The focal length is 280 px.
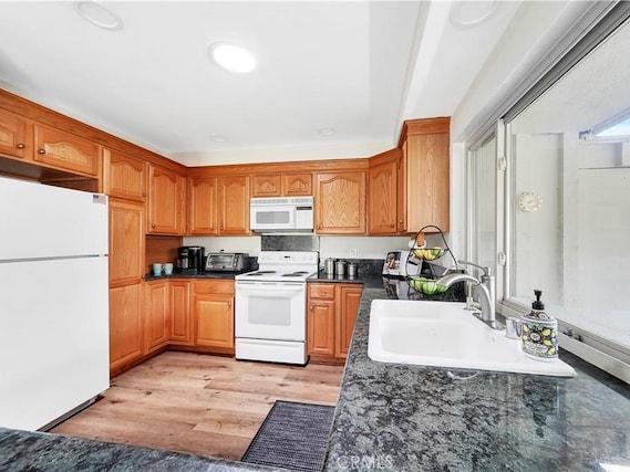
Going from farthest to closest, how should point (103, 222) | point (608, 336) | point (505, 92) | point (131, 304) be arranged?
point (131, 304)
point (103, 222)
point (505, 92)
point (608, 336)

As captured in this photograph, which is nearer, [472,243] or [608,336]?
[608,336]

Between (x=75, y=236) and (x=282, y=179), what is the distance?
6.23 feet

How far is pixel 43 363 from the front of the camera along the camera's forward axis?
5.64 feet

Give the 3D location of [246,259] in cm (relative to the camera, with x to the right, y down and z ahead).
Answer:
(-85, 29, 349)

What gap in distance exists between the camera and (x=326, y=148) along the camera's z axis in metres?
3.29

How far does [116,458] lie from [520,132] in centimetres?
197

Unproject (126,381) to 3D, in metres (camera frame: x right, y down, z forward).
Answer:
(-1.62, 1.26, 2.44)

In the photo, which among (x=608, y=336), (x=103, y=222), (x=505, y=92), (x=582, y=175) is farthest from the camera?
(x=103, y=222)

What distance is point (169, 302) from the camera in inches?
120

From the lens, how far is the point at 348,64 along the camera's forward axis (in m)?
1.73

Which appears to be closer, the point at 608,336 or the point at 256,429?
the point at 608,336

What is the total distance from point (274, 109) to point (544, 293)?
224 centimetres

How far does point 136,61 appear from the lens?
5.67ft

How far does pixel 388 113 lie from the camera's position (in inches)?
95.5

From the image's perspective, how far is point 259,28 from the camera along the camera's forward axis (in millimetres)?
1440

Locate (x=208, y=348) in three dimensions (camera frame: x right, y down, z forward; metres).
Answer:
(-1.14, 1.21, 3.02)

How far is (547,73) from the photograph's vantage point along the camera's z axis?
1139 mm

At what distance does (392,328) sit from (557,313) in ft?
2.24

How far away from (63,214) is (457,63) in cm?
257

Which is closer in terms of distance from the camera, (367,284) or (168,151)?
(367,284)

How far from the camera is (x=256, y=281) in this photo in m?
2.85

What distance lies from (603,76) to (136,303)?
340cm
